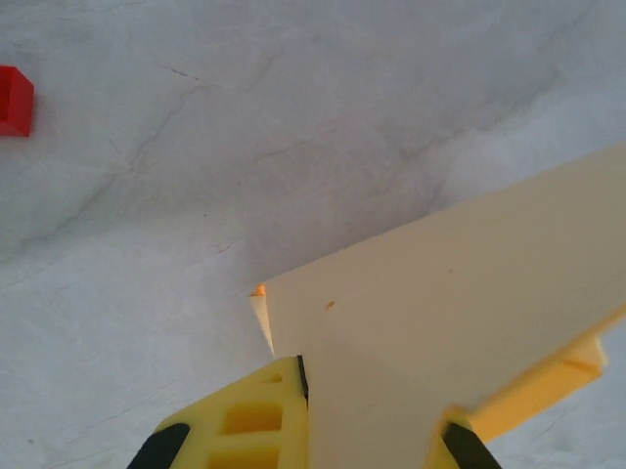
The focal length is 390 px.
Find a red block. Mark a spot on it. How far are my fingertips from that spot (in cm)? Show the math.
Where the fingertips would meet: at (310, 380), depth: about 9.3 cm
Red block: at (16, 88), depth: about 20.0 cm
Ahead = object depth - fingertip depth = 20.0 - 9.3 = 10.7 cm
Right of the fingertips: about -15.4 cm
Down from the fingertips: about -11.3 cm
Distance = sqrt(ahead^2 + right^2 + down^2) = sqrt(10.7^2 + (-15.4)^2 + (-11.3)^2) = 21.9 cm
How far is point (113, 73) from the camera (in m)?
0.232
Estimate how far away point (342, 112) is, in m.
0.257
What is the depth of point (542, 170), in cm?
28.0
